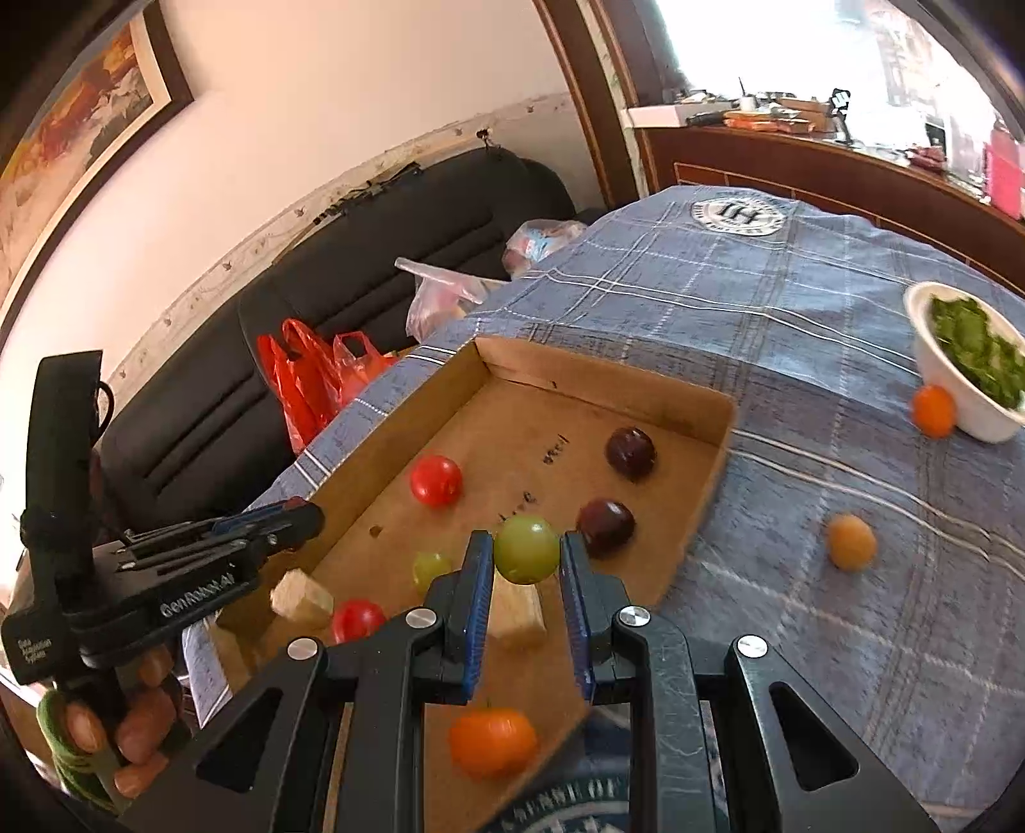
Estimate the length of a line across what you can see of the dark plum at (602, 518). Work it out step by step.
Physical size ~ 2.7 cm
Edge pixels: (592, 500), (620, 548)
Size in the image = sqrt((620 - 592)**2 + (548 - 500)**2) = 56 px
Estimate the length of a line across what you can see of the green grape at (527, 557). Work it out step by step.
Physical size ~ 2.2 cm
Edge pixels: (527, 514), (527, 585)
Size in the image = 585 - 514 = 71 px
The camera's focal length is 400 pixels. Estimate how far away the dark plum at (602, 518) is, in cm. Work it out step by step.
Distance = focal length * physical size / size in the image = 400 * 2.7 / 56 = 19.3 cm
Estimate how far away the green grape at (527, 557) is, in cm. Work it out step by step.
Distance = focal length * physical size / size in the image = 400 * 2.2 / 71 = 12.4 cm
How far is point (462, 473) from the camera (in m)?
0.258
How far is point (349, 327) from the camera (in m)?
0.969
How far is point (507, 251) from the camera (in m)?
0.960
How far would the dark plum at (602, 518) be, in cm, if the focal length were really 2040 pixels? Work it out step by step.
Distance = focal length * physical size / size in the image = 2040 * 2.7 / 56 = 98.4 cm
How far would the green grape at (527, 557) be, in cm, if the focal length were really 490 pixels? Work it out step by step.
Distance = focal length * physical size / size in the image = 490 * 2.2 / 71 = 15.2 cm
